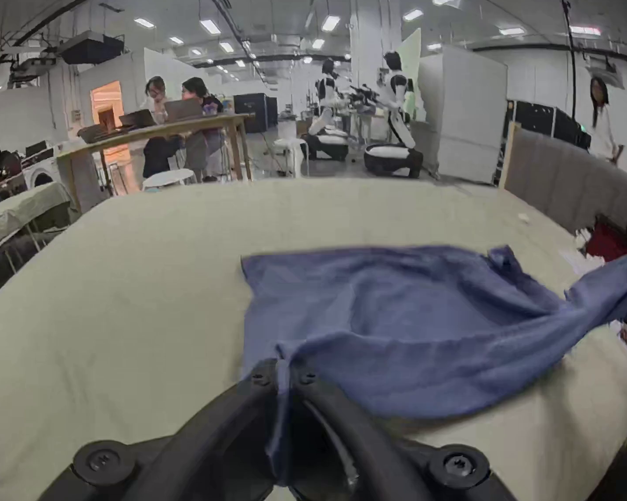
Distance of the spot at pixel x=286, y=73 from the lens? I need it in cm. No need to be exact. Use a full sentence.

The spot at pixel x=286, y=73 sits 672 cm from the camera.

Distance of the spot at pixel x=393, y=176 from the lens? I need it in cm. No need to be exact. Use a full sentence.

The spot at pixel x=393, y=176 sits 291 cm from the camera.

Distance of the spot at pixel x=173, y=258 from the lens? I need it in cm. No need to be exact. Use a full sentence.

The spot at pixel x=173, y=258 sits 47 cm from the camera.

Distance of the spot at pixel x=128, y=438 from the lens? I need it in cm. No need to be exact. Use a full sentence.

The spot at pixel x=128, y=438 sits 17 cm from the camera.

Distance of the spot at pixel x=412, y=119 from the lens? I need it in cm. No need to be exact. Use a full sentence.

The spot at pixel x=412, y=119 sits 308 cm from the camera.

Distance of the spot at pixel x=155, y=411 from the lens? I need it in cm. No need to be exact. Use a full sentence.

The spot at pixel x=155, y=411 sits 21 cm from the camera.

